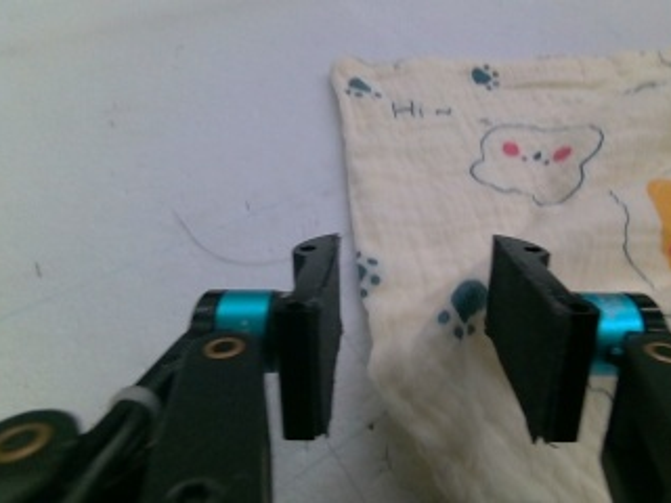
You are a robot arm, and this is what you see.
(1) Please report the distance between the lens and the spot at pixel [548, 374]. Round it.
Solution: 7 centimeters
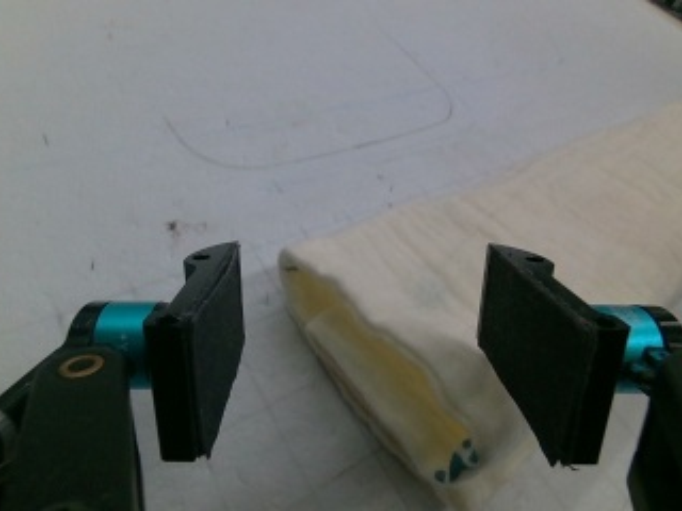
(2) Please report the distance between the lens and the spot at pixel [263, 303]. Round it.
Solution: 14 centimeters
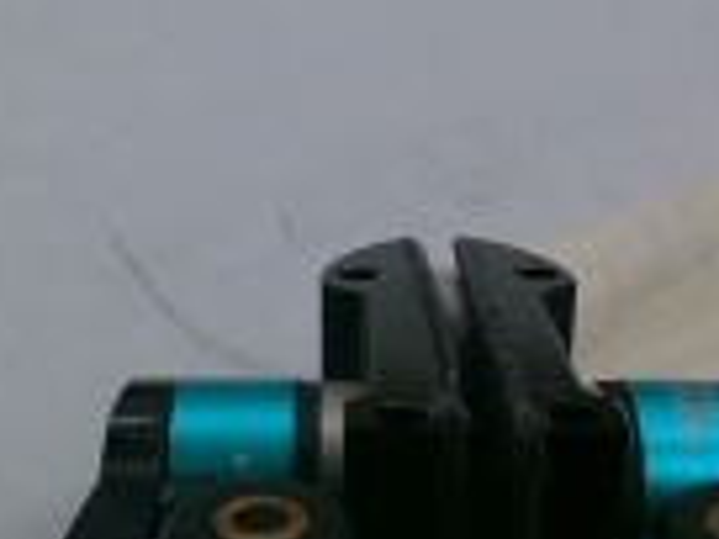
(3) Please report the distance between the lens and the spot at pixel [346, 166]. Round it.
Solution: 17 centimeters
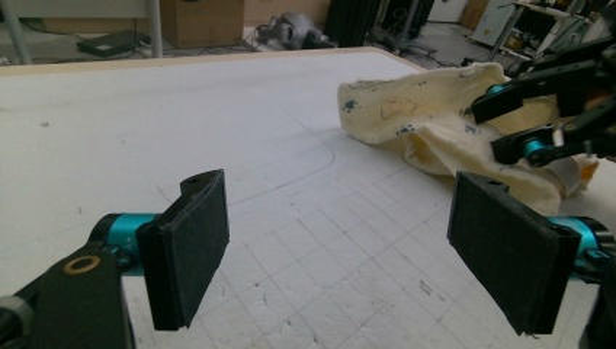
(4) Please report the distance between the lens and the spot at pixel [454, 16]. Round it.
Solution: 481 centimeters
